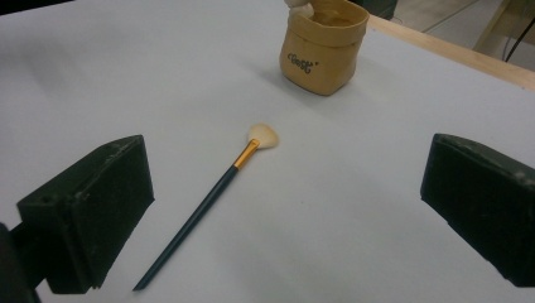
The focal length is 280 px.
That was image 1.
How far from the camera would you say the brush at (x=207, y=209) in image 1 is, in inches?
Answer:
8.0
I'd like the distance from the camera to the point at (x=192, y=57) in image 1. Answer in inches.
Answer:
13.9
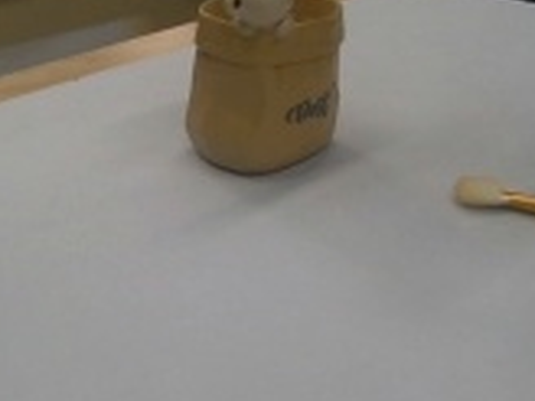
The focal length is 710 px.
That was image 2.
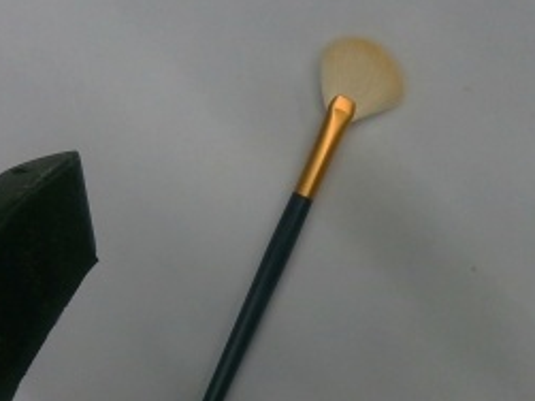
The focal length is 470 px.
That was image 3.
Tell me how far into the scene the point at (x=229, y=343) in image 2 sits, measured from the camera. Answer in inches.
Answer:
10.3
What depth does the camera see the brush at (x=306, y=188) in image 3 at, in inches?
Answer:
6.0
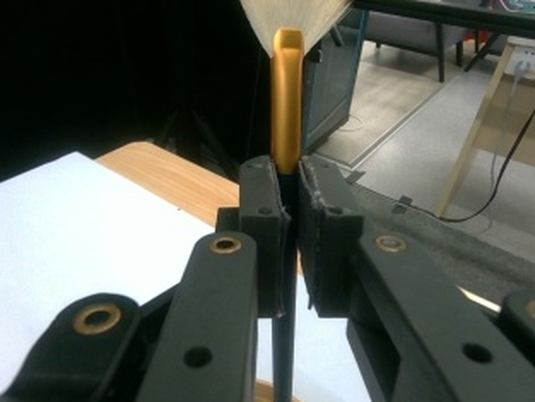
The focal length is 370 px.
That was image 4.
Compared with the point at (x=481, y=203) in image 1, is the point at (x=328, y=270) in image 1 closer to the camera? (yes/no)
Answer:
No
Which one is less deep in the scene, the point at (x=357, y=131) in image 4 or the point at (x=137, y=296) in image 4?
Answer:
point at (x=137, y=296) in image 4
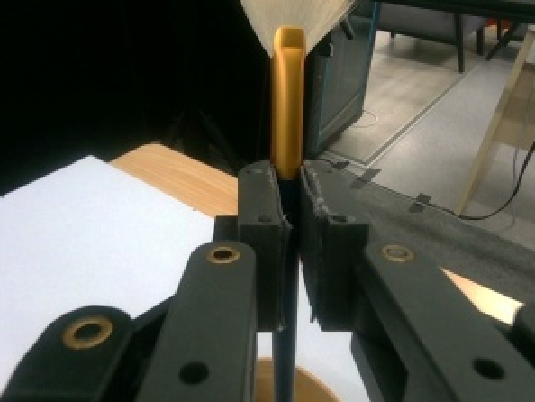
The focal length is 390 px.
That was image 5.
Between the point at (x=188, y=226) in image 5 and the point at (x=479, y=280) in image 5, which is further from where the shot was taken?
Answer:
point at (x=479, y=280) in image 5
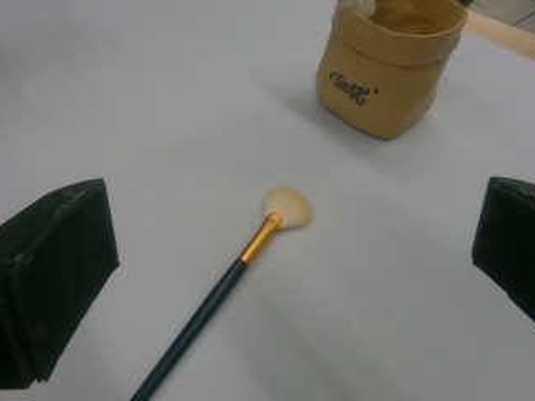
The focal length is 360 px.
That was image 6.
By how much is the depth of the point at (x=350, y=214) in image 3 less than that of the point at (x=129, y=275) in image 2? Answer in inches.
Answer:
5.7
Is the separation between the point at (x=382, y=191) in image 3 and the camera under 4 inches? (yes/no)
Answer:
No
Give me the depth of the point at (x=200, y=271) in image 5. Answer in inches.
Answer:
2.7
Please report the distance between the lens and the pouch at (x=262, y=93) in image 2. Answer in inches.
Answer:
13.9
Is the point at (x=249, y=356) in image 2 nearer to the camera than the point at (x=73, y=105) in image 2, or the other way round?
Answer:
point at (x=249, y=356) in image 2
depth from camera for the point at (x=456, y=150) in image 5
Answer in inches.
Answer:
80.8
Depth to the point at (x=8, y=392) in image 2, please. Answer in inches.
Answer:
9.4
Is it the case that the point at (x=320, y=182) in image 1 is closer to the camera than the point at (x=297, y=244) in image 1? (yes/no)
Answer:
No
